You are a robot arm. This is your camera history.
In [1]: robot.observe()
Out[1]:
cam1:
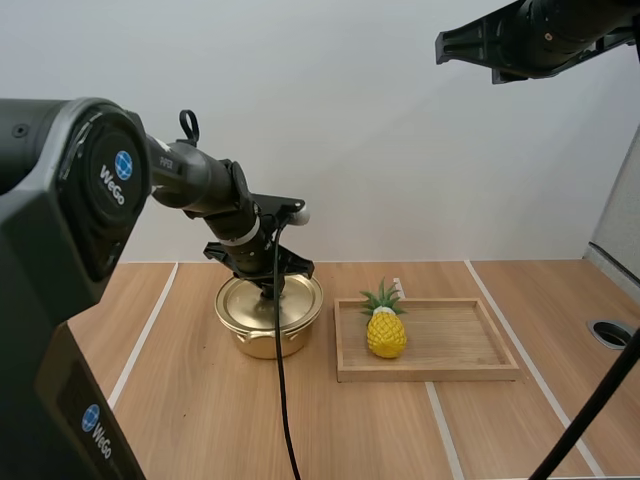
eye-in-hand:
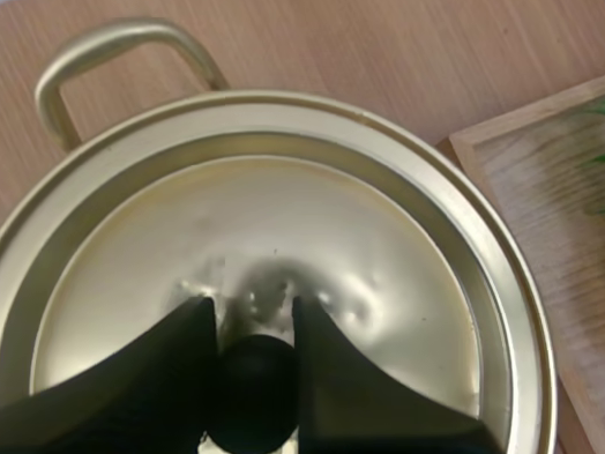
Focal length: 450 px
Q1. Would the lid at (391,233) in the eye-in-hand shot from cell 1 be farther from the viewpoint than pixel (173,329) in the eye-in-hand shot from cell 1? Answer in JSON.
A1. {"value": true}

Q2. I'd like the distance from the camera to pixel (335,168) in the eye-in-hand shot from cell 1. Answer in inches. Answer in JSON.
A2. {"value_in": 5.6}

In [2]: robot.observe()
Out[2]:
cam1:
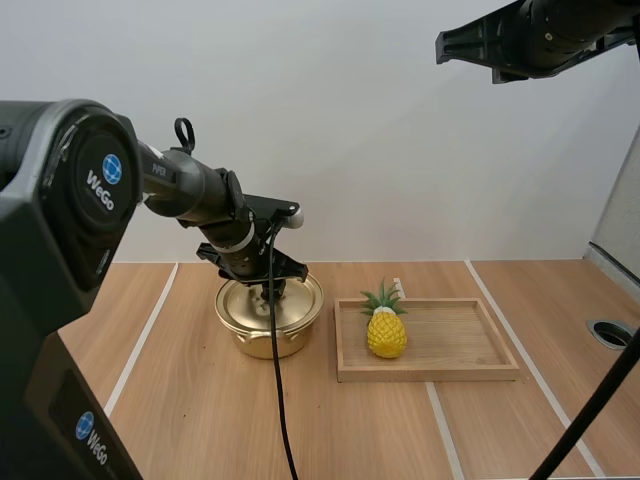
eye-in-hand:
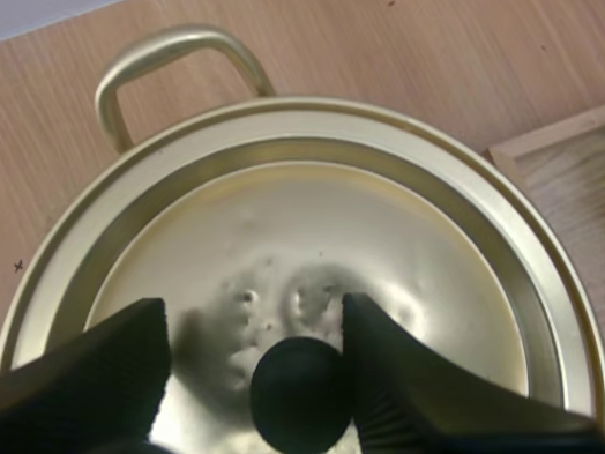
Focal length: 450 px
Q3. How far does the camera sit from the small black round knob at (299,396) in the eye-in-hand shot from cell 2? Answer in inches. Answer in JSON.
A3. {"value_in": 4.4}

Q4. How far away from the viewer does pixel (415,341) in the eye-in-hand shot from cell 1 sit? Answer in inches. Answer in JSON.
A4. {"value_in": 5.4}

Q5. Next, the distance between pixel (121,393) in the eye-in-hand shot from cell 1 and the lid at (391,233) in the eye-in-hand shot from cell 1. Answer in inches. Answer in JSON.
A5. {"value_in": 3.6}

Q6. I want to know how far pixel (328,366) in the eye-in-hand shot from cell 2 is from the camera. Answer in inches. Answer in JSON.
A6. {"value_in": 4.4}

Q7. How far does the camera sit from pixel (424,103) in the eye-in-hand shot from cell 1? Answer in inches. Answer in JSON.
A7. {"value_in": 8.7}

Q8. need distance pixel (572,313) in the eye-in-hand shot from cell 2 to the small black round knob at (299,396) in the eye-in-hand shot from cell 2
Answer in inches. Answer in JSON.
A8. {"value_in": 3.3}

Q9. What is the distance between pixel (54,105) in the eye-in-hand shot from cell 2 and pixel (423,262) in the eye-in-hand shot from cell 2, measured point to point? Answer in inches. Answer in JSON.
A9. {"value_in": 7.8}

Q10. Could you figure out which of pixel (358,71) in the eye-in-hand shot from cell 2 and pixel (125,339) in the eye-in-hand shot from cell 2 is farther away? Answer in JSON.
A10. {"value": "pixel (358,71) in the eye-in-hand shot from cell 2"}

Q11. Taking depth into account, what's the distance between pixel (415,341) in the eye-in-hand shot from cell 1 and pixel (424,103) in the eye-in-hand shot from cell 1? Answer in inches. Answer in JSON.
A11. {"value_in": 5.2}

